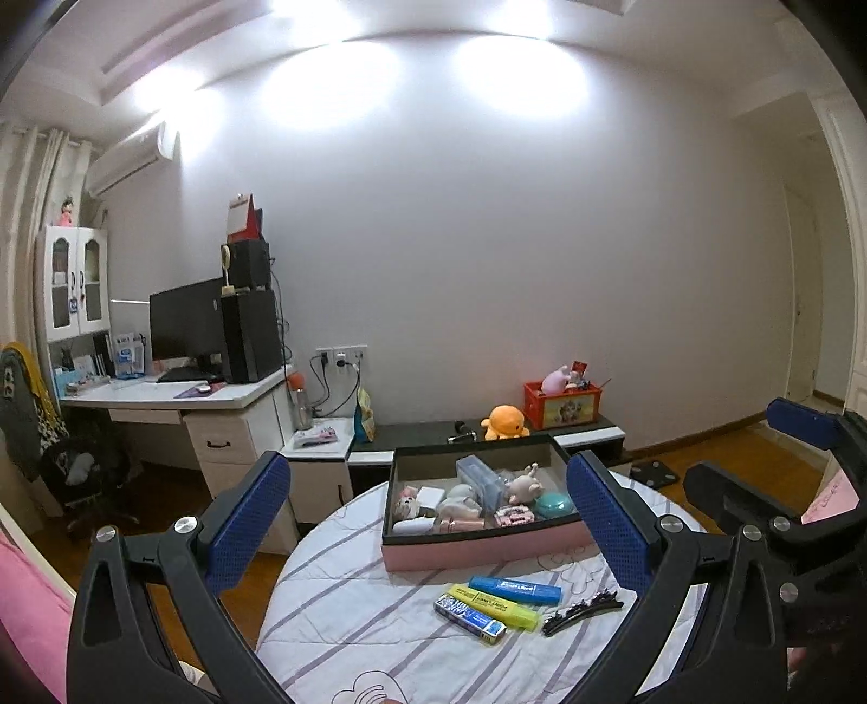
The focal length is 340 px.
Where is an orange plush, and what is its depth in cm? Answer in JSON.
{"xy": [504, 423], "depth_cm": 129.5}
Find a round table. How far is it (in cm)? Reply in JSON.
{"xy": [353, 623], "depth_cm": 25.7}
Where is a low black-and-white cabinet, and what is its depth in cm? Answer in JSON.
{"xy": [586, 434], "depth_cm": 127.9}
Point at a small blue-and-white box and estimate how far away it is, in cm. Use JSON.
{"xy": [470, 618], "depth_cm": 25.2}
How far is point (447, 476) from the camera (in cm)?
55.2
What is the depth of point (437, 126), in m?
1.336
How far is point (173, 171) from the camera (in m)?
1.329
